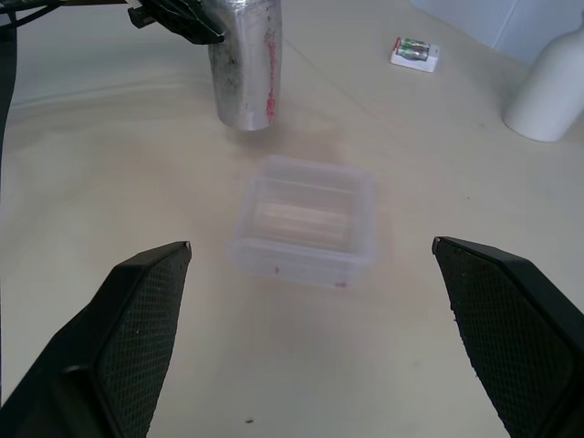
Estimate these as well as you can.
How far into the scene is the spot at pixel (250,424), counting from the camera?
19.6 cm
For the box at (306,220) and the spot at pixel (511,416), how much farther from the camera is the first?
25.8 cm
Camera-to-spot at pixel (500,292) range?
7.2 cm
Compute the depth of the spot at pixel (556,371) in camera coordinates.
5.8 cm
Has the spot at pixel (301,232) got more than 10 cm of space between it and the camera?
yes
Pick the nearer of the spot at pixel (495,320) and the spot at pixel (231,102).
the spot at pixel (495,320)
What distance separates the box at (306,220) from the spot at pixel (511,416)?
26.2 cm
